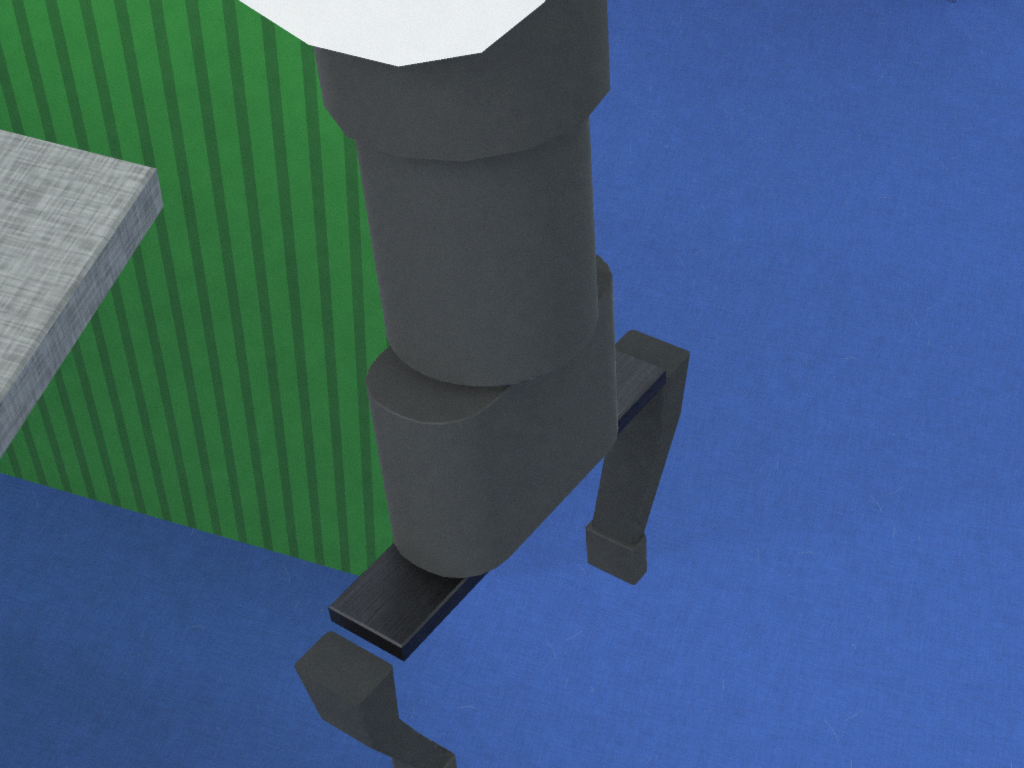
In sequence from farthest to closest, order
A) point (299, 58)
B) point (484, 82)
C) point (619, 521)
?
point (299, 58), point (619, 521), point (484, 82)

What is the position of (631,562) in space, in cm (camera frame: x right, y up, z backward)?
(3.6, -5.4, -47.8)

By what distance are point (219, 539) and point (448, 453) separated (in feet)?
4.497

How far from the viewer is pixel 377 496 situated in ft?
5.062

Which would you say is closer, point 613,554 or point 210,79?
point 613,554

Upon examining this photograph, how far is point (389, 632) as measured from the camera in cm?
37.6

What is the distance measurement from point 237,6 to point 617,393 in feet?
2.543

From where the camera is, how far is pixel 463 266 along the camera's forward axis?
13.17 inches

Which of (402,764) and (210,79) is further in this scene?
(210,79)

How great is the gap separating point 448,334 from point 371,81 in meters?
0.065

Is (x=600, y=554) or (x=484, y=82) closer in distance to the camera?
(x=484, y=82)

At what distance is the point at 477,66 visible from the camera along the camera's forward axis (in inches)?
11.73

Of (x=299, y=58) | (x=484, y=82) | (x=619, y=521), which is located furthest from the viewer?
(x=299, y=58)

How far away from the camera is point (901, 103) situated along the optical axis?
7.179 feet

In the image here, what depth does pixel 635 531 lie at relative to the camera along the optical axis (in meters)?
0.474

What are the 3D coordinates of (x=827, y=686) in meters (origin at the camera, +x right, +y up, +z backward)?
(0.320, -0.307, -1.606)

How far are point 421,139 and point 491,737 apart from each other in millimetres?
1307

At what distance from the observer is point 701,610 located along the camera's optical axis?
65.24 inches

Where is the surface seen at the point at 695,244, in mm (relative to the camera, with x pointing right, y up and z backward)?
(232, 176, -1998)

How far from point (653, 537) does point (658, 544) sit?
0.033 feet

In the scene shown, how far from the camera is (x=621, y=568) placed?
19.00 inches

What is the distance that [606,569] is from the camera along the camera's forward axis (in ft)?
1.600

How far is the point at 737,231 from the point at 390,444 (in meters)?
1.693
